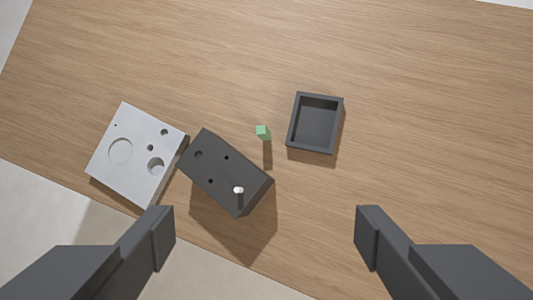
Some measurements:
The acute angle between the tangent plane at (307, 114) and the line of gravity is 90 degrees.
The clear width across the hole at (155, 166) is 1.4 in.
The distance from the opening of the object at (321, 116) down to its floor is 0.5 in.
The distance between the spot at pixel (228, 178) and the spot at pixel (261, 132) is 3.5 in.
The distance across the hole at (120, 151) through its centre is 2.1 in.
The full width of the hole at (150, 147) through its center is 0.5 in.
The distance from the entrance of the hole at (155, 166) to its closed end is 0.5 in.
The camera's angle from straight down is 15 degrees.
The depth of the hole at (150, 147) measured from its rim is 0.5 in.
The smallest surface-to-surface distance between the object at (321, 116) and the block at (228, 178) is 2.2 in.
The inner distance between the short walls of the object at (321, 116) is 3.1 in.
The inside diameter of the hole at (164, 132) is 0.6 in.
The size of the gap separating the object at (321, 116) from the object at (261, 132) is 1.1 in.
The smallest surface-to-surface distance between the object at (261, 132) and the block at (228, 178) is 1.6 in.
